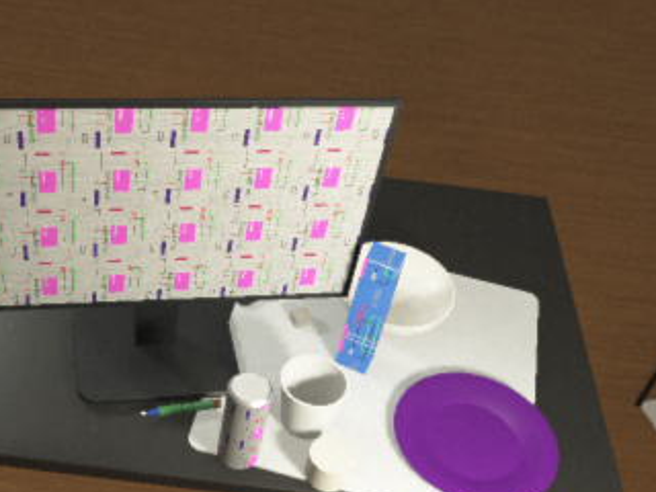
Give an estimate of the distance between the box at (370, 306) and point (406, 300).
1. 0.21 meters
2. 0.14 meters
1
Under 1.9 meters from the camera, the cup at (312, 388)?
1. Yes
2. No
1
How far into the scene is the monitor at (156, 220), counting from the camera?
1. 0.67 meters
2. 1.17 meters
2
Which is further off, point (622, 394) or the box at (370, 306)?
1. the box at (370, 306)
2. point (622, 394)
2
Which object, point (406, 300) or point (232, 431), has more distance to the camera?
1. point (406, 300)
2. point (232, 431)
1
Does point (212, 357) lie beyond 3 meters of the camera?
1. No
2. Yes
1
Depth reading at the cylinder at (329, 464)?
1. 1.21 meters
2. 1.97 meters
1
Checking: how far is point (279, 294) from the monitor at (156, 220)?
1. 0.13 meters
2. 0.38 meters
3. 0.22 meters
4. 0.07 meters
3
